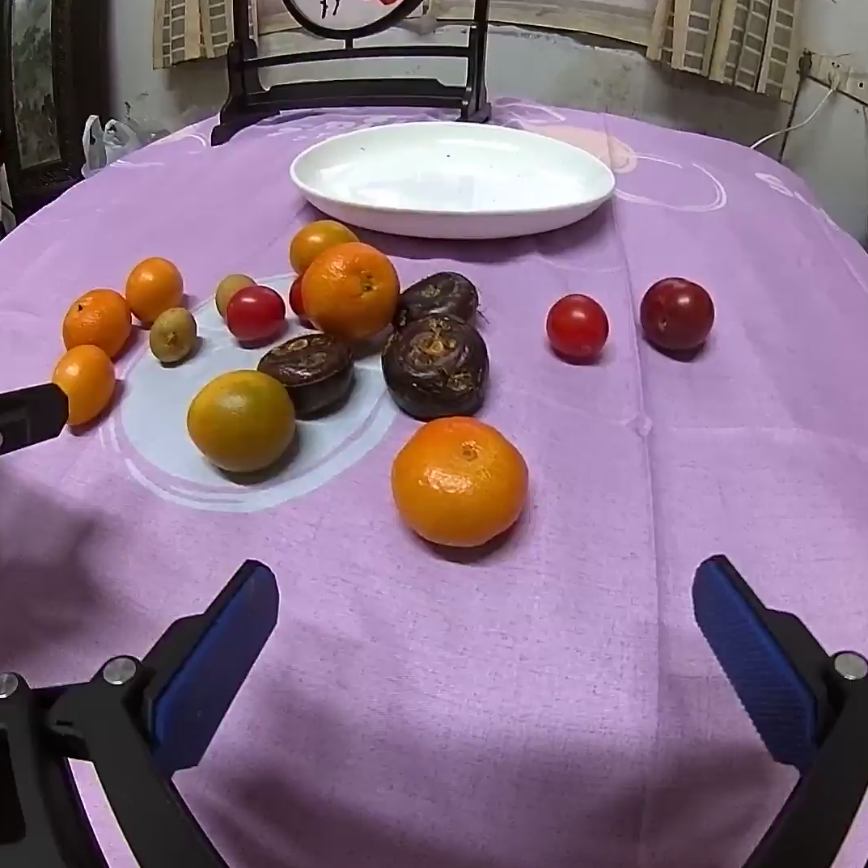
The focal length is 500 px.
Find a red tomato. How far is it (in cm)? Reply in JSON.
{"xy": [577, 321], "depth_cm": 22.6}
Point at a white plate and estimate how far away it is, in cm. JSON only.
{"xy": [403, 179], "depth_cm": 39.1}
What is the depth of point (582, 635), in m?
0.14
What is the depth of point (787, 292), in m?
0.30
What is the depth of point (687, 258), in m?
0.32
